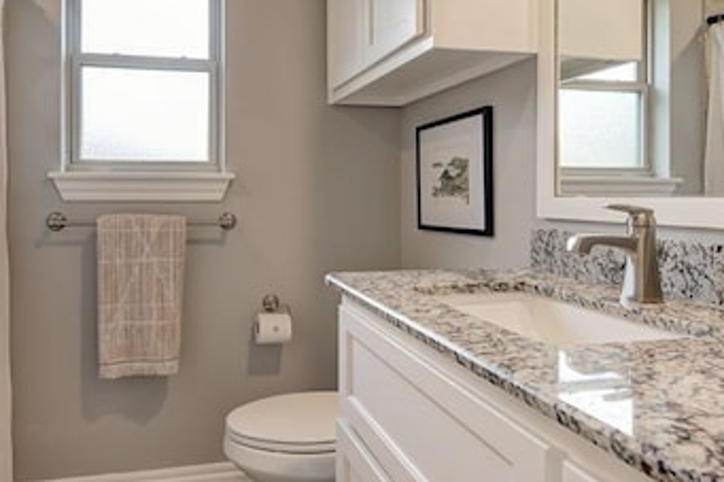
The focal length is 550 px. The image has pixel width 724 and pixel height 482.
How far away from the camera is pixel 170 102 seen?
2.07 meters

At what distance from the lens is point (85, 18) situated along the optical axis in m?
1.92

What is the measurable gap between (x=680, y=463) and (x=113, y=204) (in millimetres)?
1868

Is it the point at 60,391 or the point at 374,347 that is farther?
the point at 60,391

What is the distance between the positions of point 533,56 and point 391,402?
0.96m

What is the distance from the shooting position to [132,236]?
1869 mm

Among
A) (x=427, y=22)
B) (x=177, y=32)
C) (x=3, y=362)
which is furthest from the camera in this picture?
(x=177, y=32)

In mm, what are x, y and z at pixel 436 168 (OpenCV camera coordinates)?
(244, -262, 1983)

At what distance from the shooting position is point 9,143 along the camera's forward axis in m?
1.76

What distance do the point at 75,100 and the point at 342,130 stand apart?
3.41 ft

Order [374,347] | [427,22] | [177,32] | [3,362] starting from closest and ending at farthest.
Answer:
[374,347] → [427,22] → [3,362] → [177,32]

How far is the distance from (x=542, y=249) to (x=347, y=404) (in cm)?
64

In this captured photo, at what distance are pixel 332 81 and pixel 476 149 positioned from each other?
0.64 m

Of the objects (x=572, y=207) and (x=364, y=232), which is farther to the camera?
(x=364, y=232)

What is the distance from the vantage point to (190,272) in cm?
204

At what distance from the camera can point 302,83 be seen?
2132 millimetres

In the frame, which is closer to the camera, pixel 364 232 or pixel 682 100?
pixel 682 100

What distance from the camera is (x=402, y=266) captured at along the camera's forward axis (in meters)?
2.31

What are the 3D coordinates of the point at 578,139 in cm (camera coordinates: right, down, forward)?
(50, -25, 139)

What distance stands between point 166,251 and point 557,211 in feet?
4.16

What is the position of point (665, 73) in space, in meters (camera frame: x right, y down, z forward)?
(0.58, -0.33, 1.16)

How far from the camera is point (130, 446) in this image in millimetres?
2020

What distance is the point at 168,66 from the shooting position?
2.05m
